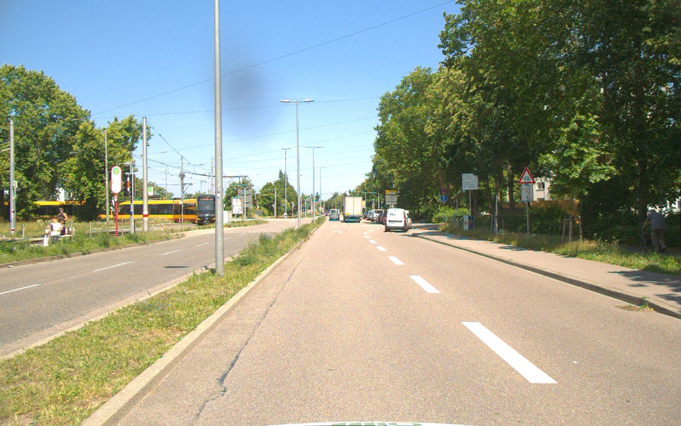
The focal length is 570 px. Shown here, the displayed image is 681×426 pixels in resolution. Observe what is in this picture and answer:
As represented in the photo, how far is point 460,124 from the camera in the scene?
133ft

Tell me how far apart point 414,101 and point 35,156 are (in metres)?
46.6

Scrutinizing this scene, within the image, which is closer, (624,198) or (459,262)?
(459,262)

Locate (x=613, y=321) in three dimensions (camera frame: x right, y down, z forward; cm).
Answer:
(400, 159, 856)

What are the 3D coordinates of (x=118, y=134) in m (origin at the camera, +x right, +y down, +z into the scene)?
(-28.64, -9.07, 72.19)

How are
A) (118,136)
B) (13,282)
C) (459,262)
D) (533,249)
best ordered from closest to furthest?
(13,282) < (459,262) < (533,249) < (118,136)

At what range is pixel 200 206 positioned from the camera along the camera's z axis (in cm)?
7450

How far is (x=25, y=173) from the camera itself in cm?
6912

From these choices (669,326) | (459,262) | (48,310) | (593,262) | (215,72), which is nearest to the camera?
(669,326)

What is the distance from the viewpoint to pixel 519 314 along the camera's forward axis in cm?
895

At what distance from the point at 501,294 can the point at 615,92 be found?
16309 mm

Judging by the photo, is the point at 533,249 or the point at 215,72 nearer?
the point at 215,72

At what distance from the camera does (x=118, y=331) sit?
6.90m

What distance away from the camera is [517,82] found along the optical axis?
2674cm

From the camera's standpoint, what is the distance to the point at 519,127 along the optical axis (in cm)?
3358

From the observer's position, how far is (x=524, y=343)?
7011 millimetres

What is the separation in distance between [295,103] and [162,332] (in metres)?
33.5

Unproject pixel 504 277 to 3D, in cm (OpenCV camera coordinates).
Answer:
(391, 160, 1413)

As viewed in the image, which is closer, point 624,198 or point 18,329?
point 18,329

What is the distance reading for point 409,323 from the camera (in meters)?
8.11

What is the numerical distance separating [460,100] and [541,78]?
63.4 ft

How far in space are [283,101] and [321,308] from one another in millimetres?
31250

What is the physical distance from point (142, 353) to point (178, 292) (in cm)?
422
